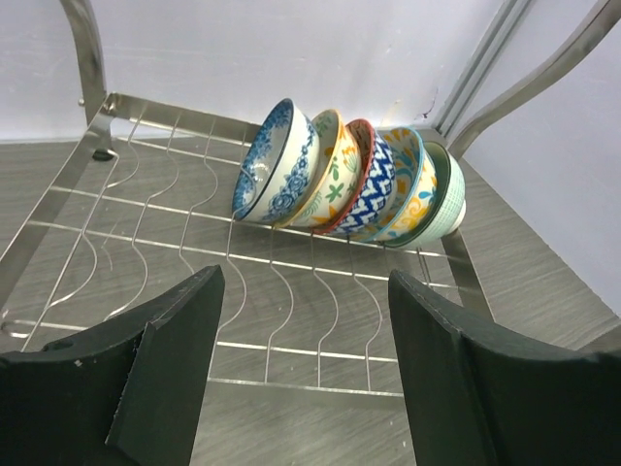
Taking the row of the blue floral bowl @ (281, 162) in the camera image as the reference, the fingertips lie below it.
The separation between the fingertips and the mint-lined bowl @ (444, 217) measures 225 millimetres.
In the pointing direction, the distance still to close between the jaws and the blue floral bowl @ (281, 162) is 148 millimetres.
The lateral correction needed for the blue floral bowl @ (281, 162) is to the left.
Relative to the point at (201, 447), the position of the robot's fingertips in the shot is higher.
